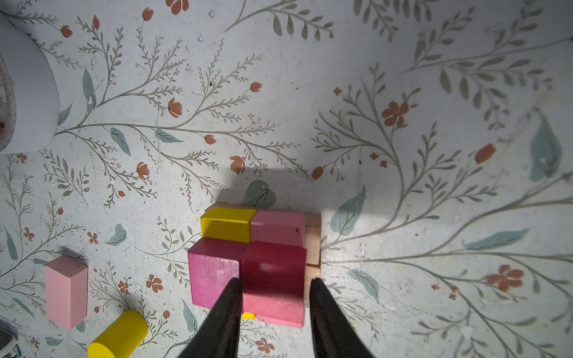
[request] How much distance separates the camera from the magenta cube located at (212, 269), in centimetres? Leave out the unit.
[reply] 10.1
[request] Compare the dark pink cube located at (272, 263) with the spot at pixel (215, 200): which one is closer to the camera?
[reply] dark pink cube located at (272, 263)
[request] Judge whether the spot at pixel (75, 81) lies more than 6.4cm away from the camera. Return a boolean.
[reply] true
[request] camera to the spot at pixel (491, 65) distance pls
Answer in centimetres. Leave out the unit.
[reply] 9.5
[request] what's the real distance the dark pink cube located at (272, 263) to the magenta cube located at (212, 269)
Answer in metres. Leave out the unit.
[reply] 0.032
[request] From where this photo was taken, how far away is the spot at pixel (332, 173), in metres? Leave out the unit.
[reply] 0.122
